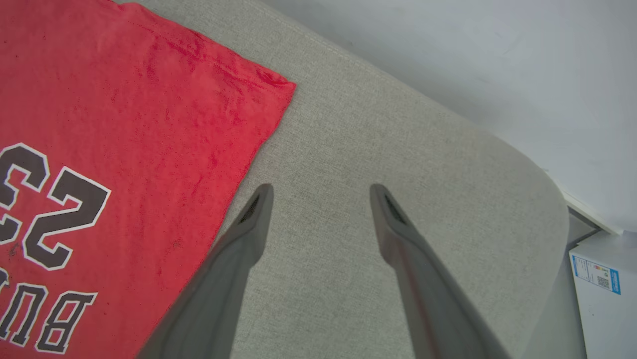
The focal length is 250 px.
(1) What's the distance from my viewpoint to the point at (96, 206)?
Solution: 187 mm
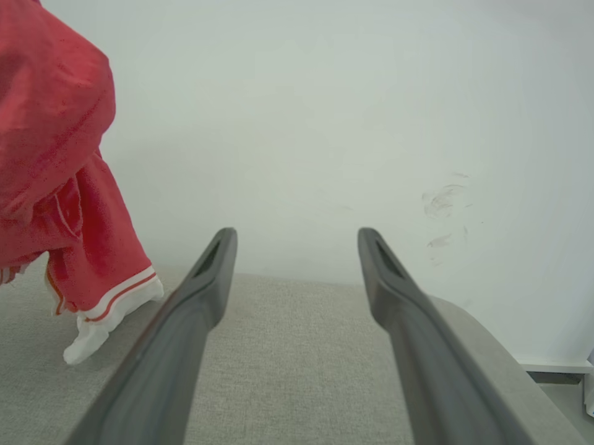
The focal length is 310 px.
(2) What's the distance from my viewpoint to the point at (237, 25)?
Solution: 486 mm
